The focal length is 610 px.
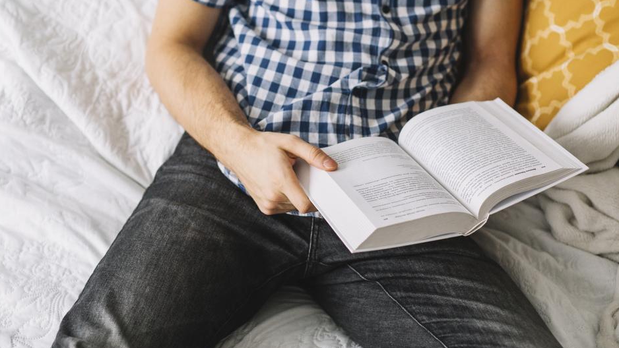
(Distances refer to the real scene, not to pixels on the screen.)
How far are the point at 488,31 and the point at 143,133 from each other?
69 centimetres

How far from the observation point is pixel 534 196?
1096mm

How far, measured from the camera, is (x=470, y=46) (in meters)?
1.19

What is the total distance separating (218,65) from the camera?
44.1 inches

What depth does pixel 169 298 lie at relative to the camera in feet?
2.71

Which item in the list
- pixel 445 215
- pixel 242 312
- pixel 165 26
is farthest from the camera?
pixel 165 26

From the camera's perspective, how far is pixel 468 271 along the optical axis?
0.91m

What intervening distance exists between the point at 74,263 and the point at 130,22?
0.50 meters

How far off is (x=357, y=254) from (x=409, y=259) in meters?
0.08

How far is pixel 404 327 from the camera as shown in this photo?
87 centimetres

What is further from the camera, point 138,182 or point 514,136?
point 138,182

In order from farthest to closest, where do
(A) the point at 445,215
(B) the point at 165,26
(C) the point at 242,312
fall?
(B) the point at 165,26 → (C) the point at 242,312 → (A) the point at 445,215

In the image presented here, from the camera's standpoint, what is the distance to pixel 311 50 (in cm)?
104

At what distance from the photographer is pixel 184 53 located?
1.06 metres

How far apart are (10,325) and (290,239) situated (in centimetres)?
41

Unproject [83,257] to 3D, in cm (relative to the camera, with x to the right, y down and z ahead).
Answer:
(-35, 13, 97)

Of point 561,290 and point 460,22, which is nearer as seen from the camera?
point 561,290

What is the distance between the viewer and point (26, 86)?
3.69 ft

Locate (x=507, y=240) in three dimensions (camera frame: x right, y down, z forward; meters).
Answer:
(0.34, 0.12, 1.04)

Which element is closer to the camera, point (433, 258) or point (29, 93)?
point (433, 258)

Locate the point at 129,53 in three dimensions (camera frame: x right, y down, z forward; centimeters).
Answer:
(-35, -23, 118)

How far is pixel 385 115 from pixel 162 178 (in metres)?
0.40

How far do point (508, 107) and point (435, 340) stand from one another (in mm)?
383
